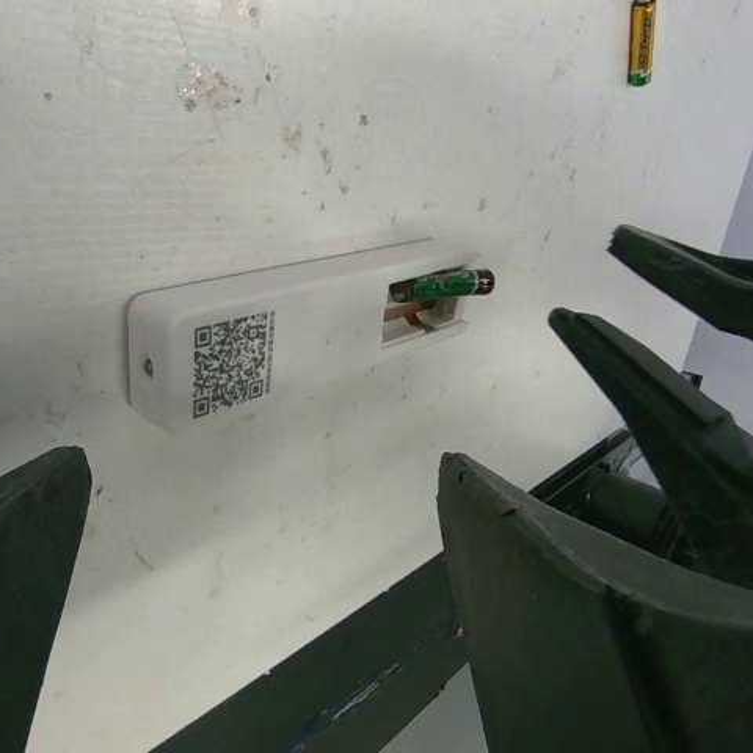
1. From the wrist camera, does the black-and-green battery seen at 457,283 show up left or right of the gripper?
right
2. Please estimate how far the QR code seen at 236,344 lies ahead of the gripper tips along its pointing axis.
0.041m
3. I need to line up with the QR code seen at 236,344. How far sideways?
left 0.008m
4. Depth of the black-and-green battery seen at 457,283 from the viewer?
0.248m
